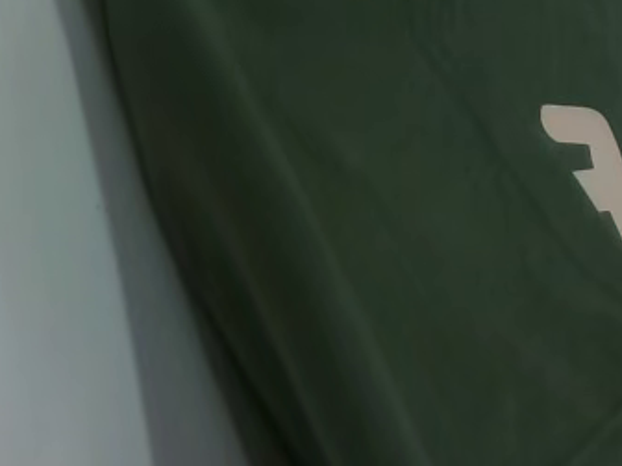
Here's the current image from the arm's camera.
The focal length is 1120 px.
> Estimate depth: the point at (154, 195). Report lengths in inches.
Relative to the camera, the point at (154, 195) sits at a depth of 8.9 in.
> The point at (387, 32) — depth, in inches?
The camera sees the point at (387, 32) at a depth of 11.5 in.
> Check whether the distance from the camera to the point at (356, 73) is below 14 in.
Yes.
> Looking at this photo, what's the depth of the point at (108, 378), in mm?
The point at (108, 378) has a depth from the camera of 206 mm.
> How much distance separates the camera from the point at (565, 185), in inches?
The estimated depth of the point at (565, 185) from the camera is 12.4 in.
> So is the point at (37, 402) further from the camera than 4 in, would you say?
Yes.
